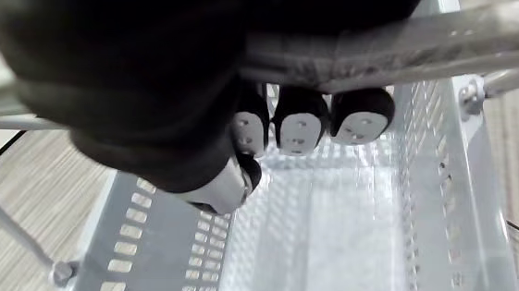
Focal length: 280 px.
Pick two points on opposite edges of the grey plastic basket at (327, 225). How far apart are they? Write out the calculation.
Actual size ≈ 24.3 cm
Edges: (87, 225), (504, 225)
Size in pixels = 504 − 87 = 417 px
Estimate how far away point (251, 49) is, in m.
0.066
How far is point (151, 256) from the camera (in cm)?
24.7
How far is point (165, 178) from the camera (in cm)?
7.3
